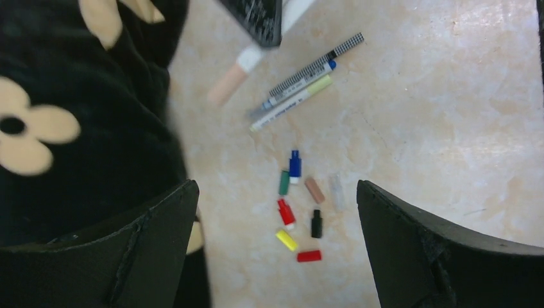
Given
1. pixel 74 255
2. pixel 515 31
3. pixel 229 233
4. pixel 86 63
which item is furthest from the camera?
pixel 229 233

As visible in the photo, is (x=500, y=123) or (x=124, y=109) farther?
(x=124, y=109)

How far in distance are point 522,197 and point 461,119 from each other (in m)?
0.09

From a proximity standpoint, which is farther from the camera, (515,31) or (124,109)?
(124,109)

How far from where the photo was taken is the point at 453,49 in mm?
281

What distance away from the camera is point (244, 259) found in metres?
0.39

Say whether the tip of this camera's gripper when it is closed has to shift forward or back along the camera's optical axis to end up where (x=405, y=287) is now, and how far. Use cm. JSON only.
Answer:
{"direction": "back", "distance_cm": 5.7}

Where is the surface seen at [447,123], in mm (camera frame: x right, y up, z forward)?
(177, 32, 285)

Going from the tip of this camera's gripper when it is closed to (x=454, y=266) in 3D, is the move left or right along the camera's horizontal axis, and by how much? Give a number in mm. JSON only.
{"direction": "right", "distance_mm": 43}

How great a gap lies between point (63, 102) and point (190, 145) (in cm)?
16.6

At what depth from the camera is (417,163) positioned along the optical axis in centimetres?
29.8

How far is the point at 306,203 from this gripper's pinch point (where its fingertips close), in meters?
0.21

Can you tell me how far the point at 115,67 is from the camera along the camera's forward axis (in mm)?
345

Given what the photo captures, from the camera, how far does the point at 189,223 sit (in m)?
0.14

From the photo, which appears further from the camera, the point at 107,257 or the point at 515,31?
the point at 515,31

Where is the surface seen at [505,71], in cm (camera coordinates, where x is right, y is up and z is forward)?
(22.1, 7.9, 26.4)

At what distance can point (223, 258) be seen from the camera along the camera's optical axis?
1.336 feet

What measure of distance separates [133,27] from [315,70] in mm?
254

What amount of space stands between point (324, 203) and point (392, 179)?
0.08 metres

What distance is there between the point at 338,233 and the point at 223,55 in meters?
0.29

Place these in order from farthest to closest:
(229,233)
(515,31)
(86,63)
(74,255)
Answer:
(229,233) → (86,63) → (515,31) → (74,255)

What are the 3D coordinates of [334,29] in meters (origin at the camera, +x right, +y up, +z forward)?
(0.069, 0.149, 0.330)

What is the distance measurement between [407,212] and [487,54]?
10.39 inches

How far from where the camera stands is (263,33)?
16.2 centimetres

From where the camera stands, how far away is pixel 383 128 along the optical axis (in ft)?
1.02

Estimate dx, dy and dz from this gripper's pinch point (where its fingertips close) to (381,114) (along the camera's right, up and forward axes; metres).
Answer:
(0.118, 0.064, 0.163)

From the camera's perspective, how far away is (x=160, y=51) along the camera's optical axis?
41.9 centimetres
